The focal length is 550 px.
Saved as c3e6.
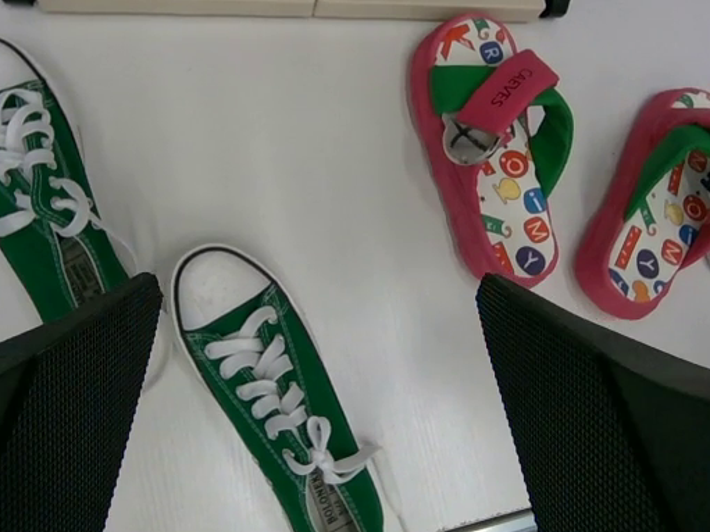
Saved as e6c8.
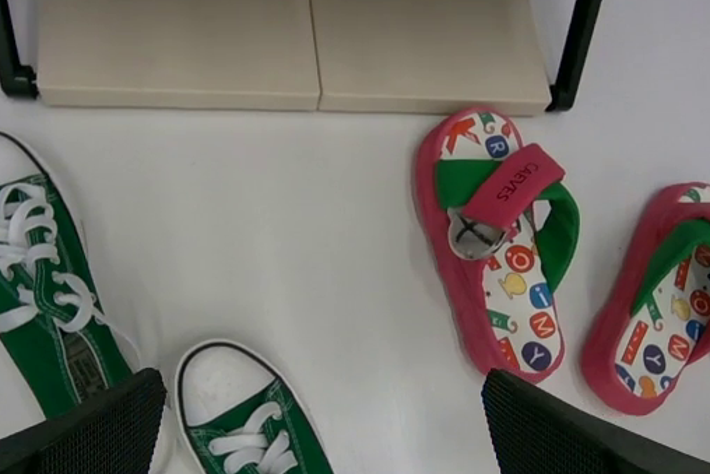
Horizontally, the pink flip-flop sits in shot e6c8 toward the right.
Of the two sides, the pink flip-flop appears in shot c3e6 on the right.
